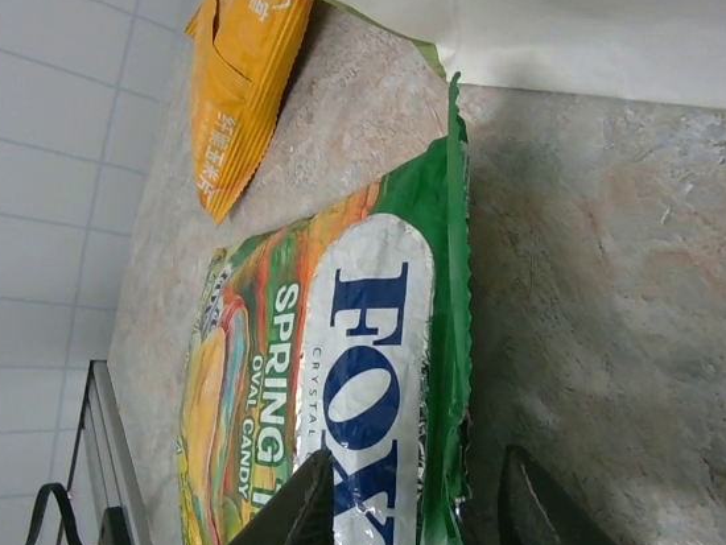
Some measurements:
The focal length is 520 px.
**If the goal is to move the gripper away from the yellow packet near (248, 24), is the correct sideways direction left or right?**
Right

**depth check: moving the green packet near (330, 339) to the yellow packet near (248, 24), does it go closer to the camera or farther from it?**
Farther

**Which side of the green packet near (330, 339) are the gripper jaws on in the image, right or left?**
Right

